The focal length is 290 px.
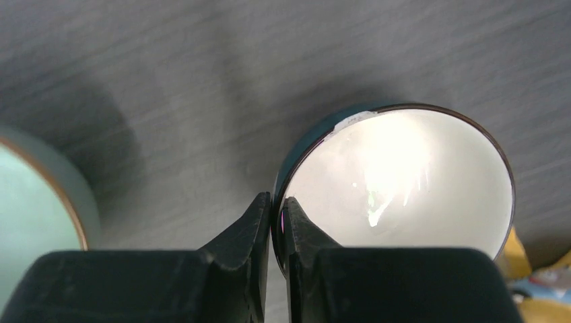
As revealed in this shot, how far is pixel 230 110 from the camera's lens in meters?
0.172

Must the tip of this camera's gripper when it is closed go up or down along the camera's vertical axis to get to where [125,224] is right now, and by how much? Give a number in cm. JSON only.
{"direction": "down", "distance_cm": 2.1}

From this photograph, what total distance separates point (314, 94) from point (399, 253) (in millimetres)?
147

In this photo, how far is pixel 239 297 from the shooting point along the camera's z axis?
0.172 feet

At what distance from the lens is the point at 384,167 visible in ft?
0.529

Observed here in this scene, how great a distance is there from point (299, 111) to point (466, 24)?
0.350 feet

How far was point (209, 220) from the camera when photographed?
0.194 metres

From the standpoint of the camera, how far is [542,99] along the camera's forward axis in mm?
181

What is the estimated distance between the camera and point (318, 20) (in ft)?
0.522

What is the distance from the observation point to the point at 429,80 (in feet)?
0.567

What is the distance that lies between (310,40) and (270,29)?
0.023 metres

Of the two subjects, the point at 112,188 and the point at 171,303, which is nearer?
the point at 171,303

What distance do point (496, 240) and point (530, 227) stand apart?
0.095 meters

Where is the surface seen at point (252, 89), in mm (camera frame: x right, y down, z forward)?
(-17, -44, 169)

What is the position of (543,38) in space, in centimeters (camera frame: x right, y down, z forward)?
(15.4, -7.4, 16.9)

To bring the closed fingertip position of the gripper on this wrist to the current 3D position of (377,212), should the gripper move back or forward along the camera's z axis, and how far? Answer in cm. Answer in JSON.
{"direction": "forward", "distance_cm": 2.1}

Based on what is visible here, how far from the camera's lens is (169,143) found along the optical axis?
0.176 meters

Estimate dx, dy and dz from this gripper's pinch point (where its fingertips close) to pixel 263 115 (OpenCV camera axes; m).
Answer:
(-0.008, -0.048, 0.024)

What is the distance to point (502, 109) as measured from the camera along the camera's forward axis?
7.14 inches

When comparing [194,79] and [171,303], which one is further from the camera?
[194,79]

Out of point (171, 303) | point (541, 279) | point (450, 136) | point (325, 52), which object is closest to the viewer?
point (171, 303)

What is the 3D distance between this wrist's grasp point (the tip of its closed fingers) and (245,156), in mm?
44

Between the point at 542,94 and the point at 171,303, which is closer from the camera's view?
the point at 171,303

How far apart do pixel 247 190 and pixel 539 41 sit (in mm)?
196

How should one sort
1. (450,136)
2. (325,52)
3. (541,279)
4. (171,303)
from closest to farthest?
(171,303) < (450,136) < (325,52) < (541,279)

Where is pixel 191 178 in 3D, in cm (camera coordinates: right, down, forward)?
(-5.7, 0.9, 18.4)
